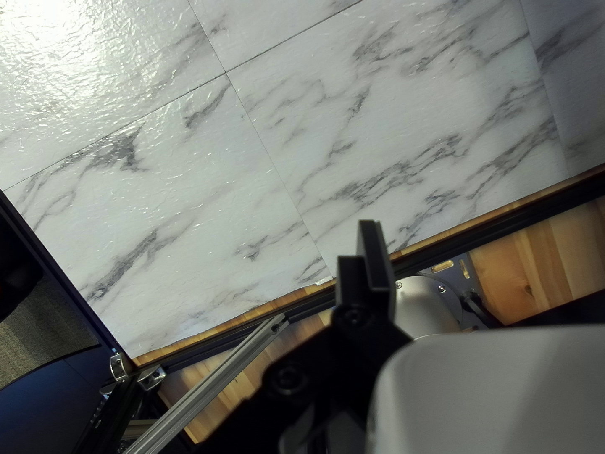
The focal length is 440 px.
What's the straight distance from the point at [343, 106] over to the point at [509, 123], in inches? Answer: 7.4in.
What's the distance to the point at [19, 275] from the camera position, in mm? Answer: 1067mm.
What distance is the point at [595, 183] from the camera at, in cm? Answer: 50.5cm.
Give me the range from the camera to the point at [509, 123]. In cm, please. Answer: 49.0cm.
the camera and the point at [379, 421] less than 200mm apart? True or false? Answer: True.
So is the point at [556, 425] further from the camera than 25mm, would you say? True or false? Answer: True.
